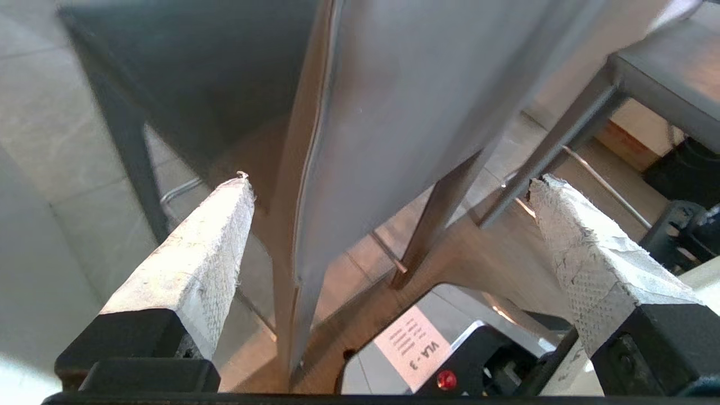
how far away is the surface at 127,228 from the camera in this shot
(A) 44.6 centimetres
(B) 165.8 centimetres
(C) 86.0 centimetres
(C) 86.0 centimetres
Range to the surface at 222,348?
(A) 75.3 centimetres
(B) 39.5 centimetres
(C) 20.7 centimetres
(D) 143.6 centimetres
(A) 75.3 centimetres
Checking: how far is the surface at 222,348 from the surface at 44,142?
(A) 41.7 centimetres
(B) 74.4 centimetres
(B) 74.4 centimetres
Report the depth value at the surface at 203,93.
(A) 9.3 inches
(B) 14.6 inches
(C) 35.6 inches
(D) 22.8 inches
(B) 14.6 inches
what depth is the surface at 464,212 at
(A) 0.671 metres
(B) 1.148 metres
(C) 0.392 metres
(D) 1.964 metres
(B) 1.148 metres
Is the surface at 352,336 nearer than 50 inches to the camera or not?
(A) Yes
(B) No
(A) Yes
